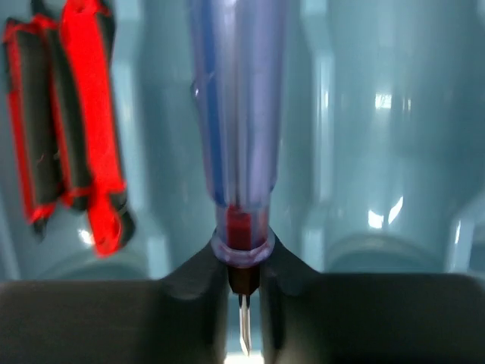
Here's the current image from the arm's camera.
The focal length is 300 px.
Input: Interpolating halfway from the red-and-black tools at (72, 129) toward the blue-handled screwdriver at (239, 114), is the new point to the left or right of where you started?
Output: Right
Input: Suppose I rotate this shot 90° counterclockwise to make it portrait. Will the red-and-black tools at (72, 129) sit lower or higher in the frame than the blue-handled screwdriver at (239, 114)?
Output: Lower
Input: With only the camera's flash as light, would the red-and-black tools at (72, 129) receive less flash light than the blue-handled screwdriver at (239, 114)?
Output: Yes
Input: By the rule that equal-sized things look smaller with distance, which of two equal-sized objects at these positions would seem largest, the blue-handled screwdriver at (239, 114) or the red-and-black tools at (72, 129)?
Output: The blue-handled screwdriver
